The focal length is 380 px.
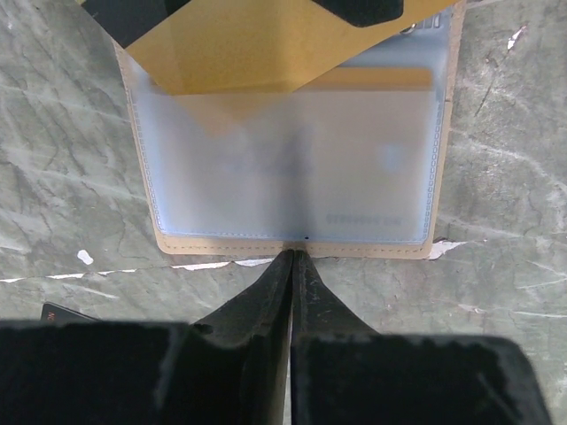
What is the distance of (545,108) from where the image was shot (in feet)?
0.37

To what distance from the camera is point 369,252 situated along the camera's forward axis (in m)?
0.14

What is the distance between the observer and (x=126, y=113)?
0.13 m

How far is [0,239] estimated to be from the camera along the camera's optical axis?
6.59 inches

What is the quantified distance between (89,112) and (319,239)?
9.1 cm

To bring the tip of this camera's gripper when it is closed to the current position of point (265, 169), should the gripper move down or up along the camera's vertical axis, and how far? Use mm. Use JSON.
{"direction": "up", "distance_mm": 33}

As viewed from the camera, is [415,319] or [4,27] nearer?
[4,27]

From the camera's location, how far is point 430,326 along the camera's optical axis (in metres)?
0.16

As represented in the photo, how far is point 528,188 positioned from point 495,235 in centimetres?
2.1

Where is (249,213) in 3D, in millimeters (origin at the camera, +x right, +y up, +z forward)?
(-12, -1, 138)

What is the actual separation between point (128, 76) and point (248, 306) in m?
0.09

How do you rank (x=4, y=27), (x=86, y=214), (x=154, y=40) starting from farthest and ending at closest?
1. (x=86, y=214)
2. (x=4, y=27)
3. (x=154, y=40)

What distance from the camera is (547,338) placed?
0.508 feet

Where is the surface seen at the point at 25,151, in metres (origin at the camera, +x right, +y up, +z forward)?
(-0.094, 0.022, 0.146)

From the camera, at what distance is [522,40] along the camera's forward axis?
10.7cm

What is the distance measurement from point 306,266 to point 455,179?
6.0 centimetres

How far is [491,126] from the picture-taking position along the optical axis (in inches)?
4.67

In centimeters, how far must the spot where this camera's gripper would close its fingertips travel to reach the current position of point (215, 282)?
3.7

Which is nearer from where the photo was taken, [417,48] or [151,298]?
[417,48]

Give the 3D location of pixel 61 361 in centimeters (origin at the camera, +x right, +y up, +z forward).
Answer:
(-1.9, -1.3, 3.3)

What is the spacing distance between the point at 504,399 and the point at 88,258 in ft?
0.56

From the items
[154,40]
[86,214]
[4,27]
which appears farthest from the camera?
[86,214]

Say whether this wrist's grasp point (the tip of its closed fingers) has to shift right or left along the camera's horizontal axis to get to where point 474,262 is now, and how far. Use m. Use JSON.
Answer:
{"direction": "right", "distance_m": 0.069}

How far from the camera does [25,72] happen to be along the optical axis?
0.13m

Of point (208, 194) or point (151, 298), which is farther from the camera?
point (151, 298)

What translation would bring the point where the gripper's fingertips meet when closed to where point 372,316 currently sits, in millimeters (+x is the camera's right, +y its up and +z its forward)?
(34, -26, 11)

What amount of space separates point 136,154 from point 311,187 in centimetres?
6.4
